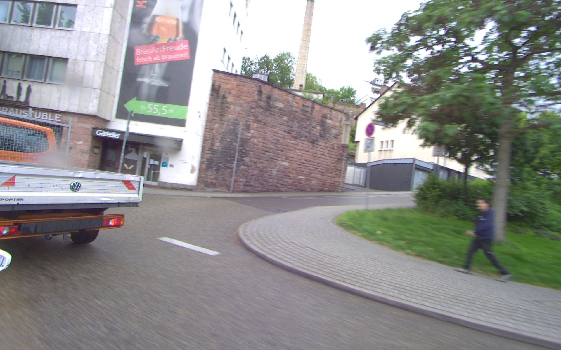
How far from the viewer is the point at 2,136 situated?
4.14 m

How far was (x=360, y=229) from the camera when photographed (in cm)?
880

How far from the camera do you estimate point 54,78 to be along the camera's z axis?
18.1 m

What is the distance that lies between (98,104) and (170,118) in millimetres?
4132

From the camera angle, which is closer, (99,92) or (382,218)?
(382,218)

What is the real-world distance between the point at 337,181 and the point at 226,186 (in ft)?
29.7

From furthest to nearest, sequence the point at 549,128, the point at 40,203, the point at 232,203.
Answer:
the point at 232,203, the point at 549,128, the point at 40,203

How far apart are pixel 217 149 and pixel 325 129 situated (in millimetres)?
8292

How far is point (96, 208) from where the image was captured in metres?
3.66

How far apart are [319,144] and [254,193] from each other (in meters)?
6.30

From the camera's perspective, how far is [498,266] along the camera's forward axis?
19.9 feet

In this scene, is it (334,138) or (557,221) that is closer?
(557,221)

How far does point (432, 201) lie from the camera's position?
13219 mm

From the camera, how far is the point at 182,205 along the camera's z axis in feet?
36.5

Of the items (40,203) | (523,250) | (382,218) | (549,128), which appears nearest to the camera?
(40,203)

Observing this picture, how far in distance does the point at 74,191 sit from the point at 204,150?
14.7 metres

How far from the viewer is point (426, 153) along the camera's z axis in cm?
3084

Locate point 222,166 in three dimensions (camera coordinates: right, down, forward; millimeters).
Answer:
(-3665, -973, 17958)

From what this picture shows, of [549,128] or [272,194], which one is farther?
[272,194]

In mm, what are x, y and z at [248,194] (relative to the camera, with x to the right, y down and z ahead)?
(-2062, 698, 17928)

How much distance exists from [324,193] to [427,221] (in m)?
10.7

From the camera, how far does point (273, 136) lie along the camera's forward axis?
755 inches

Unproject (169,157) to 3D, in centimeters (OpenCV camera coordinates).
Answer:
(-715, -156, 1836)
